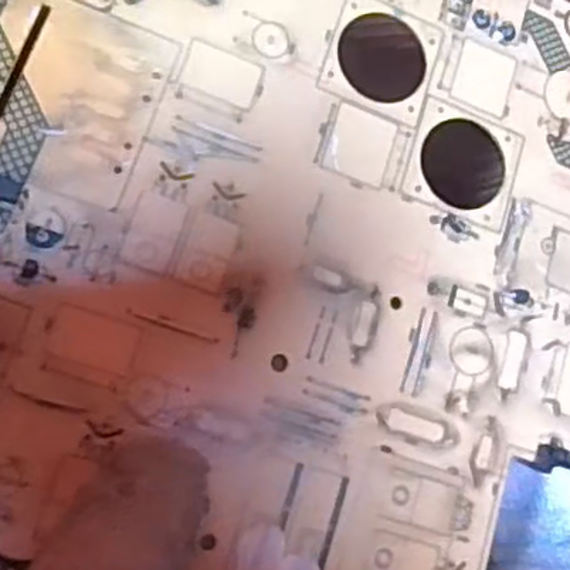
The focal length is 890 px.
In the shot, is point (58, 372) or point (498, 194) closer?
point (58, 372)

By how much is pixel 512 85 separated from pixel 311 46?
5.7 cm

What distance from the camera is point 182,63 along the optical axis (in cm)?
20.6

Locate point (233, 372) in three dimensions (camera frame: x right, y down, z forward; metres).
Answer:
(-0.011, 0.019, 0.202)

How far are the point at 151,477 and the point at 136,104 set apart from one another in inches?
3.22

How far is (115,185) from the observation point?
0.654 ft

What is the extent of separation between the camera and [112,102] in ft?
0.659

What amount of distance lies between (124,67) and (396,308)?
85mm

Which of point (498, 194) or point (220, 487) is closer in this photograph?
point (220, 487)

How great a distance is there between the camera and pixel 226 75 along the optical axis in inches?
8.20

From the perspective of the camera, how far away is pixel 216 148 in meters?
0.206

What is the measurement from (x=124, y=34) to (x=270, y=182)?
0.155 feet

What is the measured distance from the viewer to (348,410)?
0.684 feet

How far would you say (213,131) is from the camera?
206 mm

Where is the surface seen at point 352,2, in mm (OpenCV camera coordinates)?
(17, -72, 219)

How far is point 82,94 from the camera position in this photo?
199mm

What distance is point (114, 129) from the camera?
0.659 feet

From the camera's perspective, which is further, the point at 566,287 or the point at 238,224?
the point at 566,287

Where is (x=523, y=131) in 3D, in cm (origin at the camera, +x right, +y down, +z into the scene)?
(6.3, -4.1, 22.9)

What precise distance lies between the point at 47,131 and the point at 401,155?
8.4 cm
